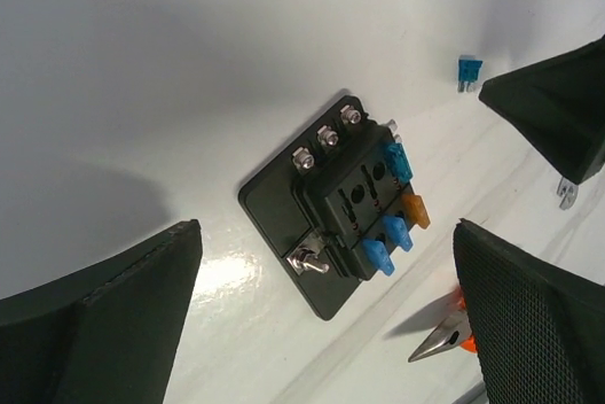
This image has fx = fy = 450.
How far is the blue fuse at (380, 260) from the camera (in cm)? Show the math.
Physical size ~ 1.8 cm
Edges: (369, 238), (387, 274)
Size in the image = sqrt((387 - 369)**2 + (274 - 238)**2) = 40 px
Distance = focal length * physical size / size in the image = 450 * 1.8 / 40 = 20.2 cm
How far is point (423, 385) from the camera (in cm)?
29.9
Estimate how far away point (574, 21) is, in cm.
34.5
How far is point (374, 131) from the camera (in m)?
0.193
